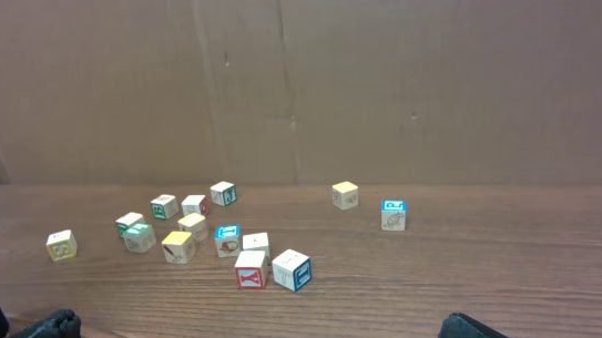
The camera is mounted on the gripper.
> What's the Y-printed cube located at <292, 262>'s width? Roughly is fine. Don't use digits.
Four centimetres.
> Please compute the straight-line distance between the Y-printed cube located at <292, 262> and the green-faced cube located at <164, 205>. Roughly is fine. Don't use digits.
Twenty-seven centimetres.
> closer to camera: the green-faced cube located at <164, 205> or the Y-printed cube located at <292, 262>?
The Y-printed cube.
